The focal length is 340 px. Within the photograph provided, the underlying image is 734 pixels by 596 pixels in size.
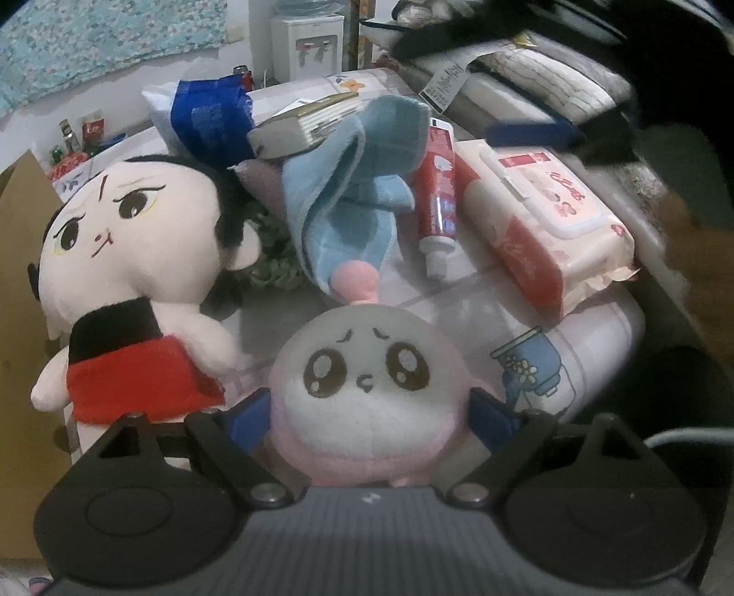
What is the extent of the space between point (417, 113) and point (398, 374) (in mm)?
116

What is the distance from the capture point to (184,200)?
162mm

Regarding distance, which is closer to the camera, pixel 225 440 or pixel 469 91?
pixel 225 440

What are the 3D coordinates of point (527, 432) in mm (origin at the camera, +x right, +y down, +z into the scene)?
(41, 31, 78)

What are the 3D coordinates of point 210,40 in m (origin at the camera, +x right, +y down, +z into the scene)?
(-0.705, -1.198, 1.039)

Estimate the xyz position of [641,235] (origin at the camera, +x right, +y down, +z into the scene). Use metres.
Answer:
(0.229, -0.063, 0.217)

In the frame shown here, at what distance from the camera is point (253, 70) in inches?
50.17

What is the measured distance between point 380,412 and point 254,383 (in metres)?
0.118

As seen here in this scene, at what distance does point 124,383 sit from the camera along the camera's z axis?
128 millimetres

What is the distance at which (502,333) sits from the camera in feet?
0.741

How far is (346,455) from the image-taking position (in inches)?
4.23

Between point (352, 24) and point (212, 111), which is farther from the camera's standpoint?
point (352, 24)

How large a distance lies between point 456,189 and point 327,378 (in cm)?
22.3

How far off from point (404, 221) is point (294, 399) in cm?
20.2

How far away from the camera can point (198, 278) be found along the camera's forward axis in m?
0.168

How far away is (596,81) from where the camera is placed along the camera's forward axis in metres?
0.248

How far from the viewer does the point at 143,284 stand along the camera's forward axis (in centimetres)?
14.2

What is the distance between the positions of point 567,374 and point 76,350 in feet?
0.988

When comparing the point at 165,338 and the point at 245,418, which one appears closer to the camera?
the point at 245,418

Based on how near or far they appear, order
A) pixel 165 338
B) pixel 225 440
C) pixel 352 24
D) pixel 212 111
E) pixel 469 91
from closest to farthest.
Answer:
pixel 225 440
pixel 165 338
pixel 212 111
pixel 469 91
pixel 352 24

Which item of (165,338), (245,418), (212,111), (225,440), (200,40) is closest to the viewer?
(225,440)

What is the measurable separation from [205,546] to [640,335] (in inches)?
13.20

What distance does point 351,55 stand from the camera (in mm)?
1291
